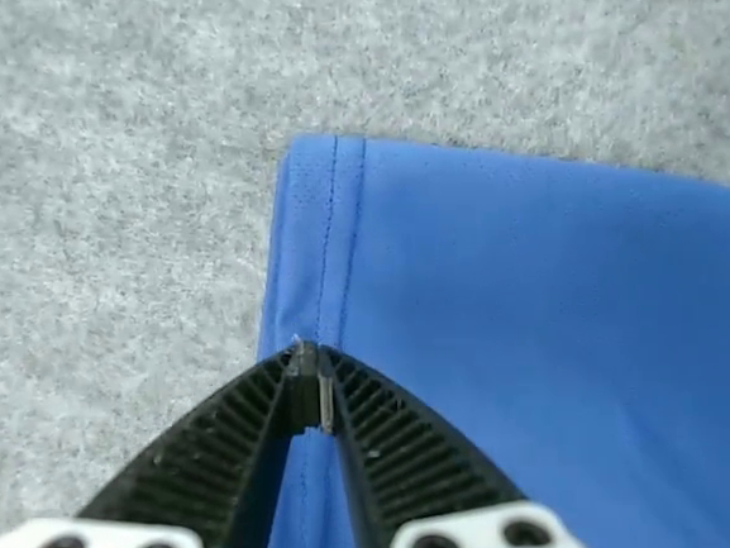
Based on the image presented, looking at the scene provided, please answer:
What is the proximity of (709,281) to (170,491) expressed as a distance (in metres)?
0.14

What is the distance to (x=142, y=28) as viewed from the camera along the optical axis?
0.15 m

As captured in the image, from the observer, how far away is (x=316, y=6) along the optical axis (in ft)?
0.51

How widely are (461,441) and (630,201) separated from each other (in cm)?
8.7

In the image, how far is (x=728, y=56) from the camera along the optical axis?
15.7 centimetres

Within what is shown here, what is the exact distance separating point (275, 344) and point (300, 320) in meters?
0.01

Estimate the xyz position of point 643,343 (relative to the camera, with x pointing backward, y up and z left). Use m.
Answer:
(-0.153, -0.018, -0.072)

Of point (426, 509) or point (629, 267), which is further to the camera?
point (629, 267)

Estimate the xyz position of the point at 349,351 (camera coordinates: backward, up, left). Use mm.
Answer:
(-152, -20, 4)

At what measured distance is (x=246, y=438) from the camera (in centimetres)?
9.9

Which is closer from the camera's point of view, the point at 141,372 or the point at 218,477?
the point at 218,477

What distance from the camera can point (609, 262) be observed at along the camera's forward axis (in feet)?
0.49

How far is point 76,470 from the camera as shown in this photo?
16.7 cm

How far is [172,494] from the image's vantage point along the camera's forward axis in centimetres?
8.4

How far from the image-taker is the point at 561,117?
158 millimetres

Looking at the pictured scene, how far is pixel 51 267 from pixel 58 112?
0.04 m

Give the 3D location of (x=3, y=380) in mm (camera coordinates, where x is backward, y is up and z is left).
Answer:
(-164, -31, 105)

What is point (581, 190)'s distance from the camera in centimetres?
14.9

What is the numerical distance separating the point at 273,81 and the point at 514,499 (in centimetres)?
12.1

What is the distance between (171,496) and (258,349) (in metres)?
0.08

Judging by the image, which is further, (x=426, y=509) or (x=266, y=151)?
(x=266, y=151)
